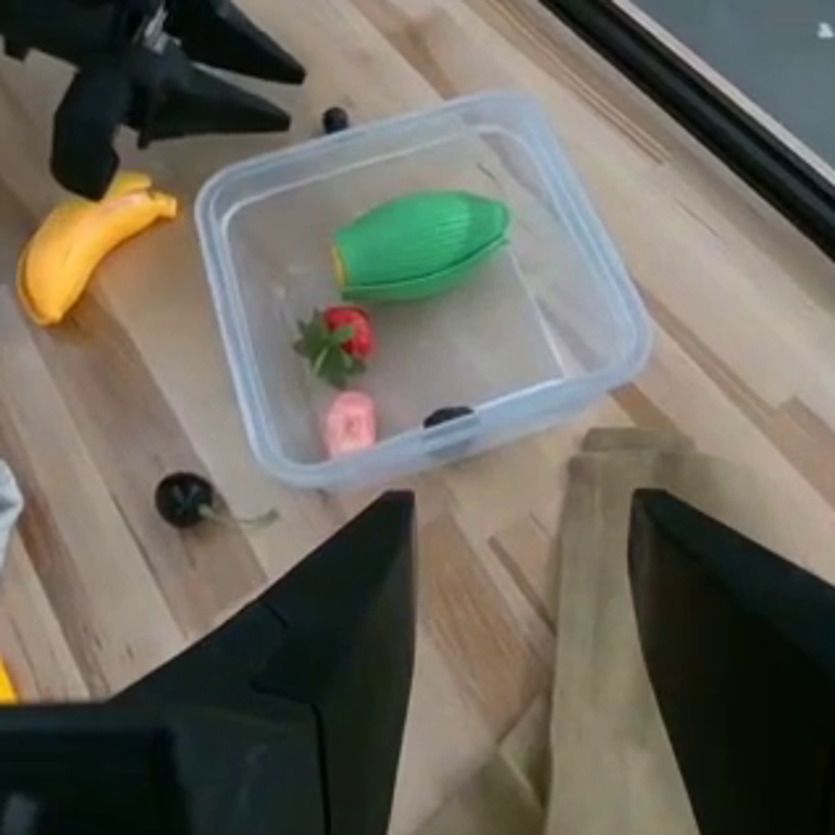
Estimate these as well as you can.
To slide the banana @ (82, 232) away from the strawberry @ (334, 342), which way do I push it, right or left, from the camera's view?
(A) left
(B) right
A
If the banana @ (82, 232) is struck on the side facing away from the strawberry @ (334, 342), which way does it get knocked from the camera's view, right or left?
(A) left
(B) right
B
